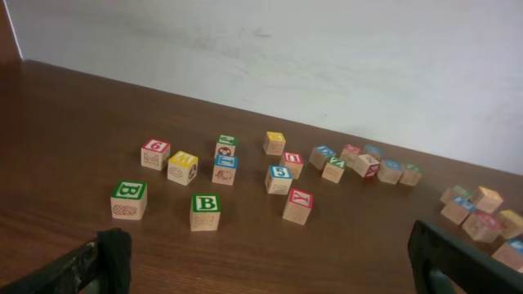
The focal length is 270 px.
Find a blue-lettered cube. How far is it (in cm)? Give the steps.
Position in the image: (279, 180)
Opposite edges: (277, 194), (279, 165)
Span in pixels = sqrt((279 - 277)^2 + (194 - 165)^2) = 29 px
Real span ≈ 4.1 cm
Distance = focal length * real span / span in pixels = 270 * 4.1 / 29 = 38.2 cm
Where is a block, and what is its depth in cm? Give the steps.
Position in the image: (129, 195)
Opposite edges: (128, 181), (128, 219)
Span in pixels = 219 - 181 = 38 px
Real span ≈ 4.1 cm
Distance = focal length * real span / span in pixels = 270 * 4.1 / 38 = 29.1 cm
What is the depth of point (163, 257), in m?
0.262
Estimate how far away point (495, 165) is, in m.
0.652
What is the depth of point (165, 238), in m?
0.281
